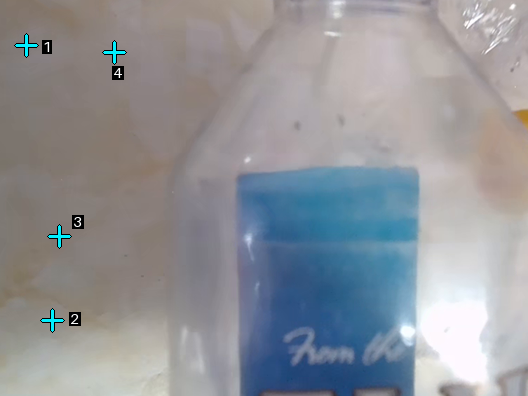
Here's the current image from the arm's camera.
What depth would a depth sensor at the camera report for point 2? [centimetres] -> 16.1
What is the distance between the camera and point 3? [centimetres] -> 15.9
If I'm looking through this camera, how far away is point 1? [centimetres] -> 15.4
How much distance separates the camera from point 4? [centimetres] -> 15.6
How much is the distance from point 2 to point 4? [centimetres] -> 8.0
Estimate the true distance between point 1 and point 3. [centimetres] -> 5.5
